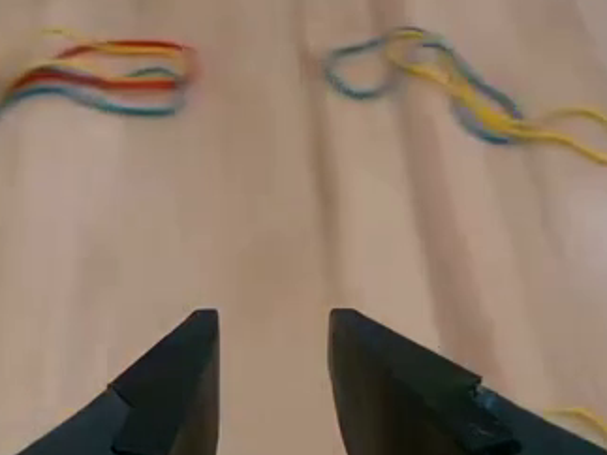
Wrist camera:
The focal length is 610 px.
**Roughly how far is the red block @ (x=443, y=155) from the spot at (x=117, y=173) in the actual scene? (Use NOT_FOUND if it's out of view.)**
NOT_FOUND

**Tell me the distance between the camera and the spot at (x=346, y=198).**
30.2 cm

